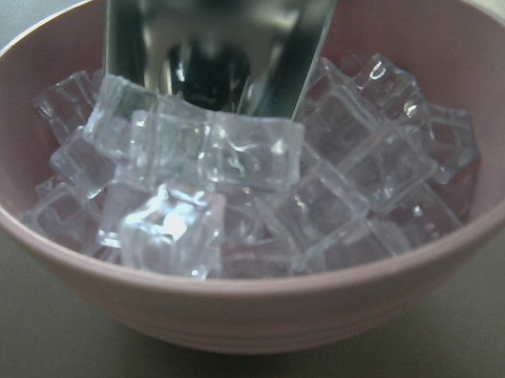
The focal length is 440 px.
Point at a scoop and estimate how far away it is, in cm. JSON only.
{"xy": [220, 30], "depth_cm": 18.1}
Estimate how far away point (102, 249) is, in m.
0.165
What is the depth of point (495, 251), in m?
0.235
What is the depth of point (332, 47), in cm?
21.9
